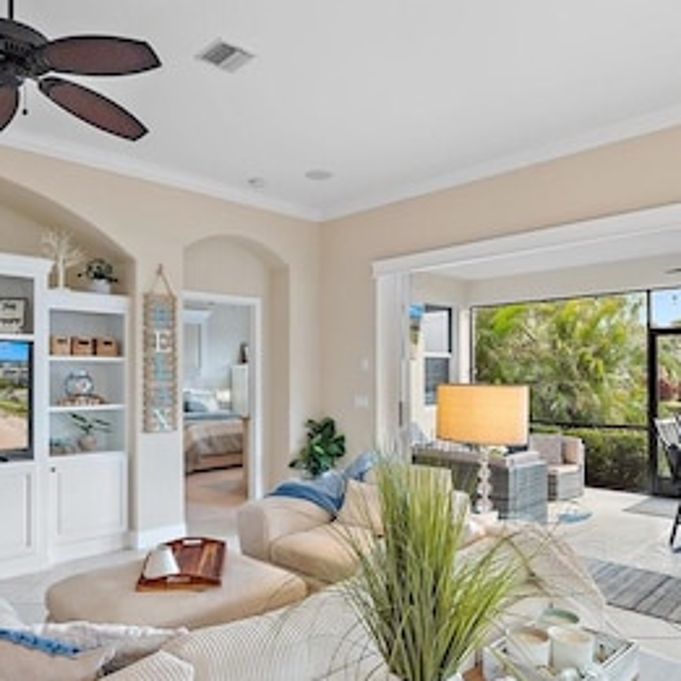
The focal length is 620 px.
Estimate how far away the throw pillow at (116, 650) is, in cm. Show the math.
Edges: (37, 628), (180, 635)
True span ≈ 32.4 cm
Span in pixels = √((180 - 37)² + (635 - 628)²) = 143 px
Depth = focal length · true span / span in pixels = 620 · 32.4 / 143 = 140.5 cm
